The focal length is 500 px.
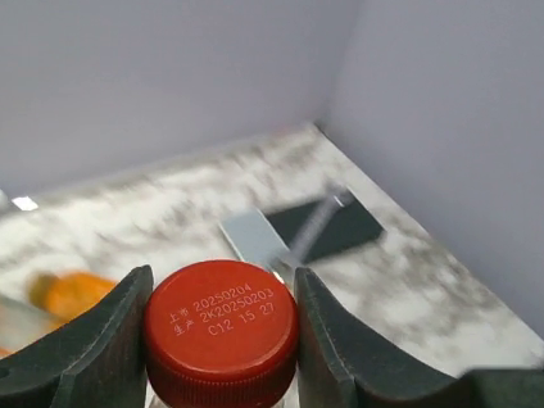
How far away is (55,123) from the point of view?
644 mm

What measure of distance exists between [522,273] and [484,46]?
0.327 metres

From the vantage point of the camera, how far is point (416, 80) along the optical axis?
80.1 centimetres

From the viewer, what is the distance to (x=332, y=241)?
71.5cm

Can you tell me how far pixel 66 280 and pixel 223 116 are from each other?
0.384 metres

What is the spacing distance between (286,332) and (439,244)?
72.4 cm

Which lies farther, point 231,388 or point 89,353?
point 231,388

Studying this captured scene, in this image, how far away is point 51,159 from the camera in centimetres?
67.5

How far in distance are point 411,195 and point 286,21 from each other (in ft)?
1.146

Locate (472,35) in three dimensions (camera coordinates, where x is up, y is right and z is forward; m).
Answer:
(0.232, 0.275, 0.706)

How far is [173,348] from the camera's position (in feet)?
0.370

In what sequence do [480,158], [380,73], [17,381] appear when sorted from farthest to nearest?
1. [380,73]
2. [480,158]
3. [17,381]

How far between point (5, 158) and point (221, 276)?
1.985ft

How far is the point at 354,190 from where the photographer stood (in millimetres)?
848

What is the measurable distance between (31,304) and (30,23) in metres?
0.311

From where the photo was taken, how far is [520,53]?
2.173 ft

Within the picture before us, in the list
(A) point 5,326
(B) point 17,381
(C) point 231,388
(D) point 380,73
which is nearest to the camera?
(B) point 17,381

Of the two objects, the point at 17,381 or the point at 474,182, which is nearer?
the point at 17,381

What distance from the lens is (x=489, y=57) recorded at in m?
0.696

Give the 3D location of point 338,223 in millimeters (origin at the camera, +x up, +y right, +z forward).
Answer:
(-29, 96, 743)

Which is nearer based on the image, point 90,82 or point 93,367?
point 93,367

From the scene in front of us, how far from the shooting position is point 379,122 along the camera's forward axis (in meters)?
0.887

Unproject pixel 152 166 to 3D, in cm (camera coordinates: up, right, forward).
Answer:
(6.0, -19.0, 78.8)
